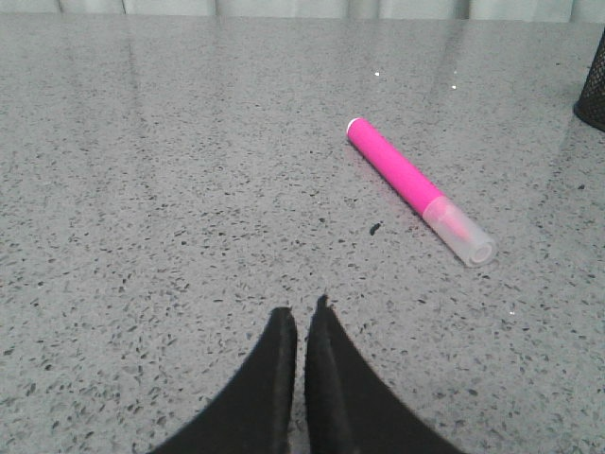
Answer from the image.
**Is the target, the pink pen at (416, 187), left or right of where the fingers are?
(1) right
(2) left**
1

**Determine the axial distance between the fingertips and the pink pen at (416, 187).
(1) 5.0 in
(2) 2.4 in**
1

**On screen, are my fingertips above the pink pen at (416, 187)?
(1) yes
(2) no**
2

